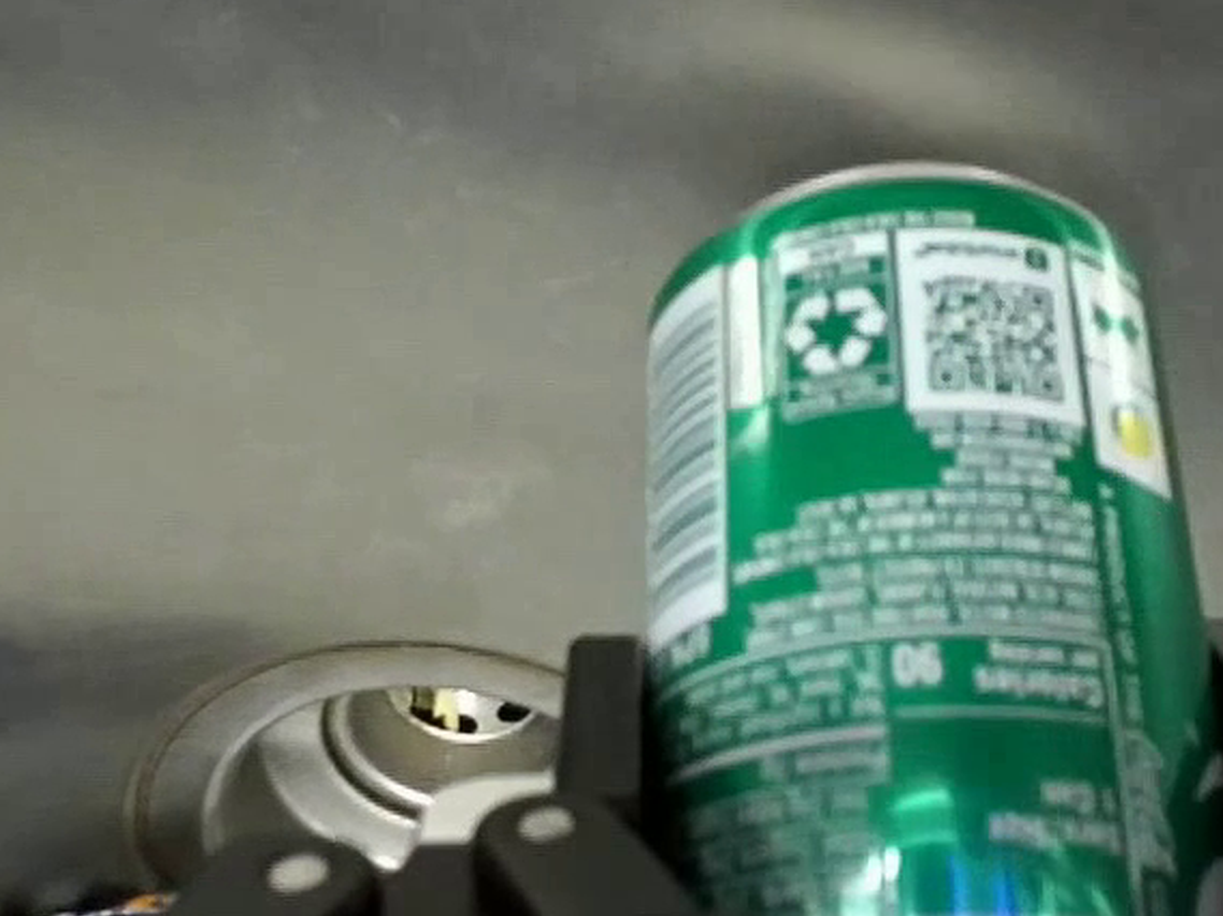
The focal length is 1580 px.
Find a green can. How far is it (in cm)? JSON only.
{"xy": [929, 663], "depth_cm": 13.6}
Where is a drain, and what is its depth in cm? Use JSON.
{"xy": [310, 749], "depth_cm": 26.7}
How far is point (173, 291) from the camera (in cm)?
20.9
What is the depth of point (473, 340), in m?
0.212
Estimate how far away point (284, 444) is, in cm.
22.4
